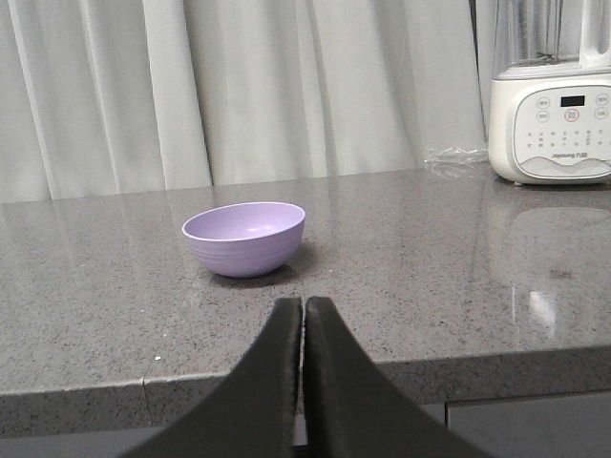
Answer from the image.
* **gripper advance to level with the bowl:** 310 mm
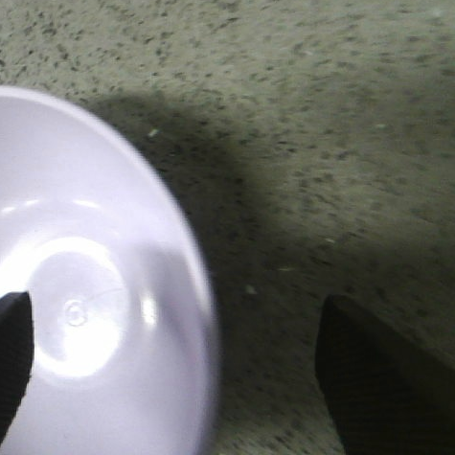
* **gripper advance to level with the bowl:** 49 mm
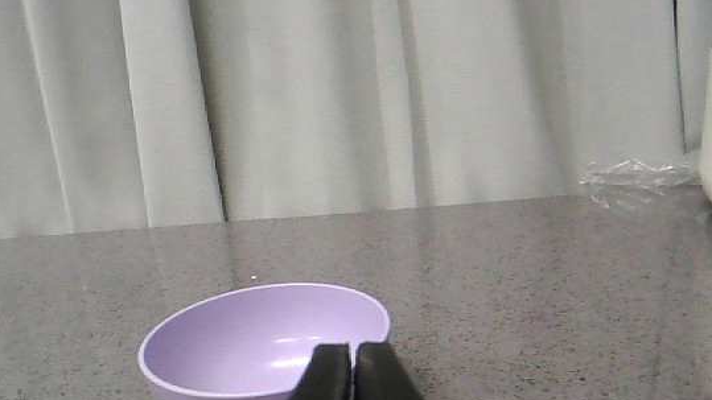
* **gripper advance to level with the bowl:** 237 mm
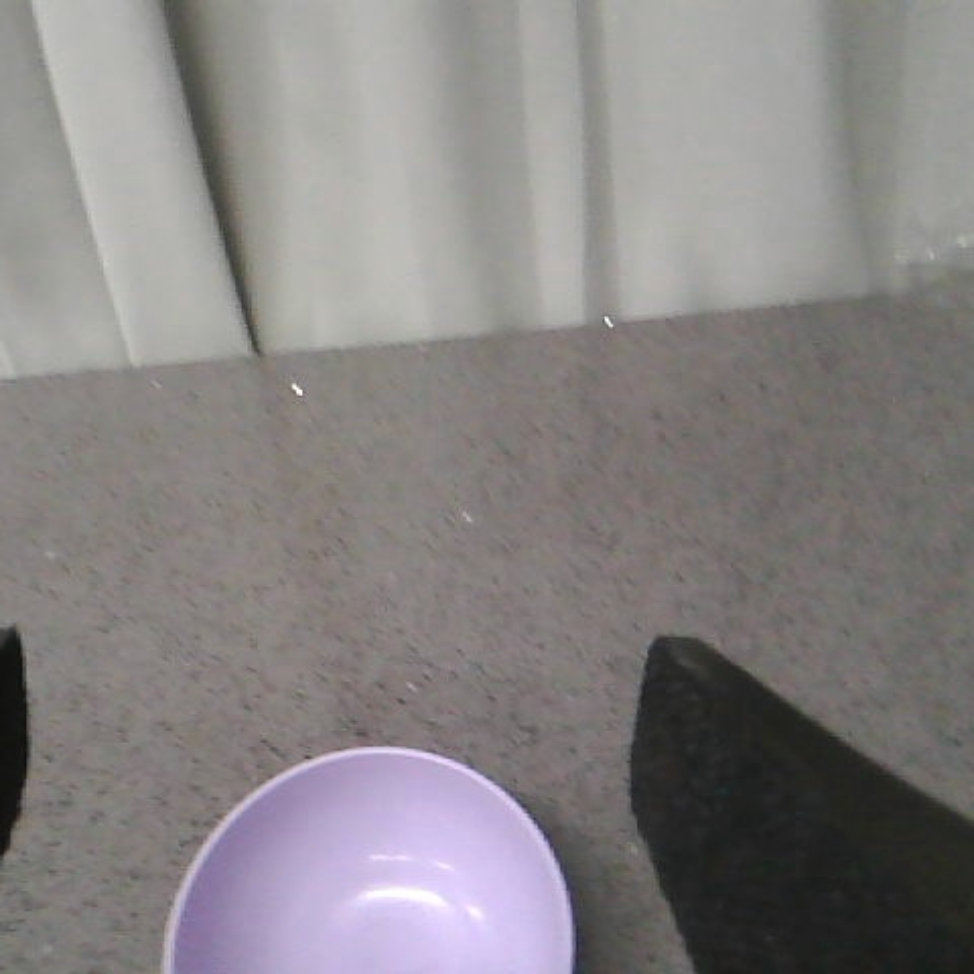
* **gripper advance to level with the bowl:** 200 mm
